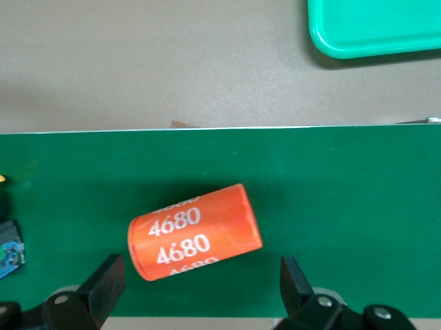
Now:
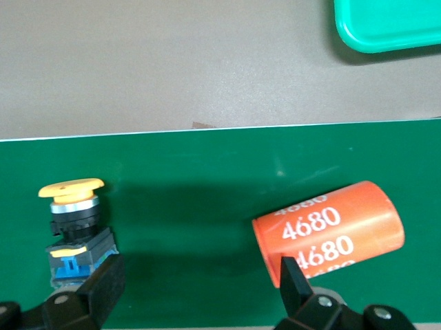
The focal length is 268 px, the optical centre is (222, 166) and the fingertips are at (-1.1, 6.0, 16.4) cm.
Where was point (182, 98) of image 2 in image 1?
[162, 97]
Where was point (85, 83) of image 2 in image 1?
[68, 80]
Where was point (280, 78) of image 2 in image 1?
[257, 80]
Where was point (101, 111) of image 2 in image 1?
[83, 108]
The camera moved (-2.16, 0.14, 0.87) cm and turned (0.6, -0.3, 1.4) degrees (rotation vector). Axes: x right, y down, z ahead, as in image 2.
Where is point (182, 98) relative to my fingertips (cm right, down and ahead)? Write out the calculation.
In image 1: (162, 97)
Lens distortion: small
With the camera's turn undone = (162, 97) rotated by (-0.6, 0.3, -1.4) degrees = (162, 102)
Disparity in x = 162 − 182 = -20 px
Pixels from centre = 162 − 222 = -60 px
Depth = (focal length × move right − pixels from centre × move ahead) ÷ disparity = (268 × (-2.16) − (-60) × 0.87) ÷ (-20) = (-578.88 − (-52.2)) ÷ (-20) = -526.68 ÷ (-20) = 26.3 cm
Right of the camera = (x − centre x) × depth ÷ focal length = (182 − 222) × 26.3 ÷ 268 = -3.9 cm
Down from the camera = (y − centre y) × depth ÷ focal length = (98 − 166) × 26.3 ÷ 268 = -6.7 cm
Offset = (right, down, depth) − fingertips = (-3.9, -6.7, 26.3) − (-1.1, 6.0, 16.4) = (-2.8, -12.7, 9.9) cm
Between the fingers? no
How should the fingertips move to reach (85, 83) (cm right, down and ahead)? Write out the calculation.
In image 1: (68, 80)
Lens distortion: small
With the camera's turn undone = (68, 80) rotated by (-0.6, 0.3, -1.4) degrees = (68, 87)
Disparity in x = 68 − 85 = -17 px
Pixels from centre = 68 − 222 = -154 px
Depth = (focal length × move right − pixels from centre × move ahead) ÷ disparity = (268 × (-2.16) − (-154) × 0.87) ÷ (-17) = (-578.88 − (-133.98)) ÷ (-17) = -444.9 ÷ (-17) = 26.2 cm
Right of the camera = (x − centre x) × depth ÷ focal length = (85 − 222) × 26.2 ÷ 268 = -13.4 cm
Down from the camera = (y − centre y) × depth ÷ focal length = (83 − 166) × 26.2 ÷ 268 = -8.1 cm
Offset = (right, down, depth) − fingertips = (-13.4, -8.1, 26.2) − (-1.1, 6.0, 16.4) = (-12.3, -14.1, 9.8) cm
Between the fingers? no
